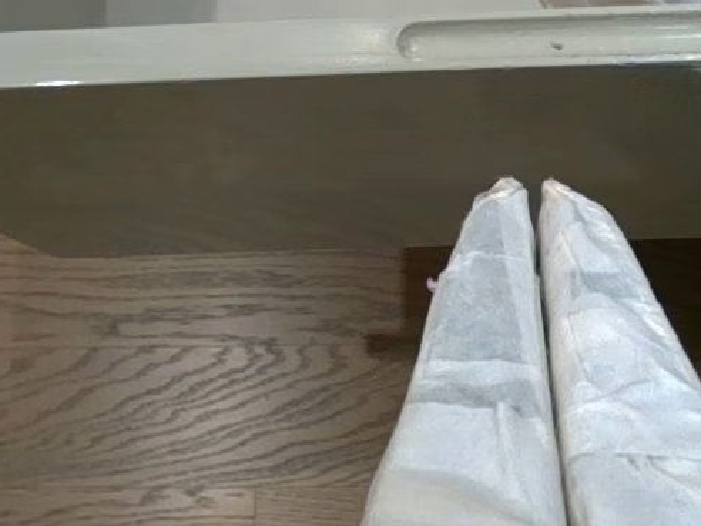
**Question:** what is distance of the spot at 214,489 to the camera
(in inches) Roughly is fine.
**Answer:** 34 inches.

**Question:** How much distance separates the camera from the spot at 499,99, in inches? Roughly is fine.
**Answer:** 11 inches.

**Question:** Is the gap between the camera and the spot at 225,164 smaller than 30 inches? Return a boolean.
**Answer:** True

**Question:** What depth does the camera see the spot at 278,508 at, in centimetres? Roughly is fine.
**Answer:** 85 centimetres.

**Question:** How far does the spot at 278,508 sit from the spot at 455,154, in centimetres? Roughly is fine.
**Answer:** 59 centimetres.

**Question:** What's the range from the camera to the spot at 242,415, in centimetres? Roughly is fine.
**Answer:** 87 centimetres.

